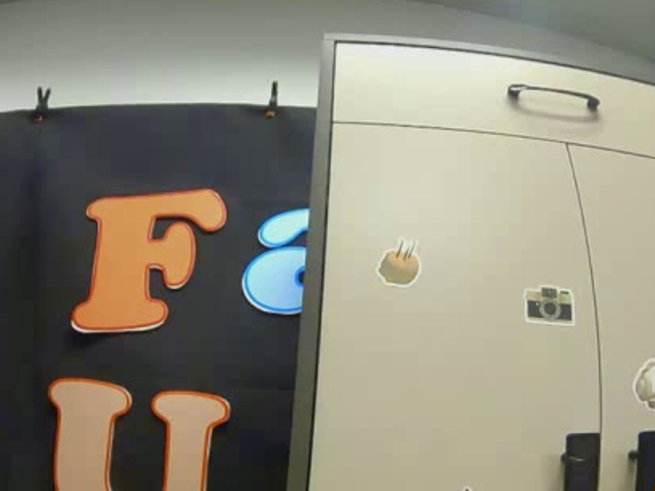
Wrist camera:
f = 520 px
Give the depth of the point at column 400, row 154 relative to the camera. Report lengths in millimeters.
514 mm, roughly.
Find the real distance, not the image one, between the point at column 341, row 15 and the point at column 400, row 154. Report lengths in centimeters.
Approximately 205.6 cm.
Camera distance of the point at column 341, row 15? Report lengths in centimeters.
222.3 cm or so.
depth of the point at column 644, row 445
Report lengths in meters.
I'd estimate 0.348 m.
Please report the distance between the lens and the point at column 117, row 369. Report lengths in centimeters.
The depth is 77.7 cm.
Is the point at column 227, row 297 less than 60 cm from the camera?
nope
